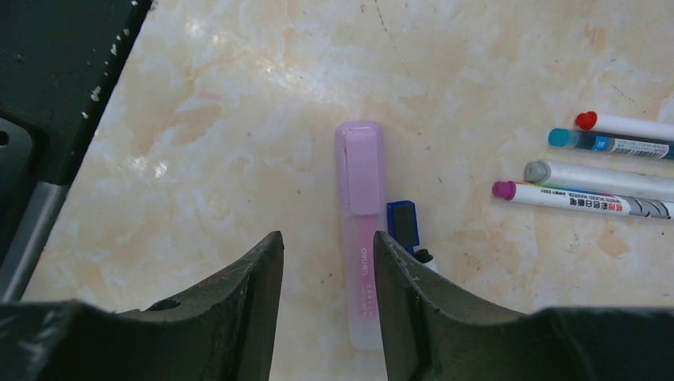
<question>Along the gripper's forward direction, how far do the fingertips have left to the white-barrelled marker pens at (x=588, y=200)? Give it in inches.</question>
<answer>1.2in from the fingertips.</answer>
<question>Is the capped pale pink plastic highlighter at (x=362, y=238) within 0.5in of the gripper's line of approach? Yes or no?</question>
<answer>No.</answer>
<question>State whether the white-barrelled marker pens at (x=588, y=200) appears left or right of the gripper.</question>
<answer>Easy: right.</answer>
